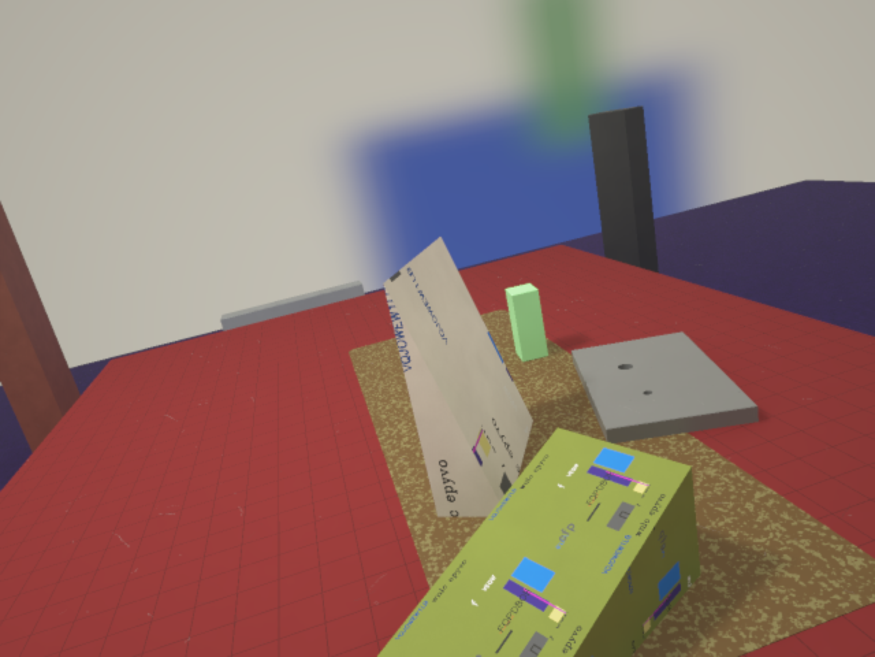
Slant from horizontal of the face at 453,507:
90°
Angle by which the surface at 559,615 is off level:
18°
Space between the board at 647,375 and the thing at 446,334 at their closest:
0.048 meters
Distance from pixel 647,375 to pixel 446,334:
0.193 meters
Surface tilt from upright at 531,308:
0°
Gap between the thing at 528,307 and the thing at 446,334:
0.121 meters
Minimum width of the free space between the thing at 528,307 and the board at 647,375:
0.032 meters
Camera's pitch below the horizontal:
18°
